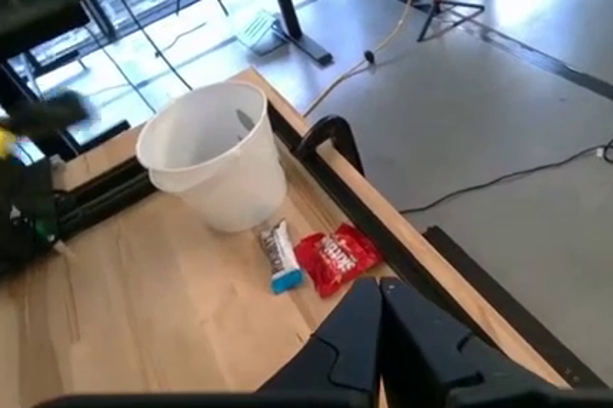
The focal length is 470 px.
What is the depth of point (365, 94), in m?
2.167
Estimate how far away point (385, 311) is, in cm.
8.7
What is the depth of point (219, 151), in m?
0.578
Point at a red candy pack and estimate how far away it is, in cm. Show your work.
Position in the image: (335, 257)
Edges: (309, 271), (364, 235)
Size in the image = √((364 - 309)² + (271 - 235)²) = 66 px
True size ≈ 6.5 cm
Distance from the camera = focal length × true size / size in the image = 470 × 6.5 / 66 = 46.3 cm
